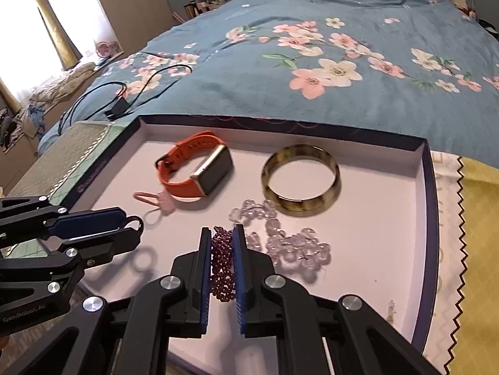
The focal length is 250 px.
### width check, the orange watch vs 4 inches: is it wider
No

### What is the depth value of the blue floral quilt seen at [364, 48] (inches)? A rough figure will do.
Maybe 20 inches.

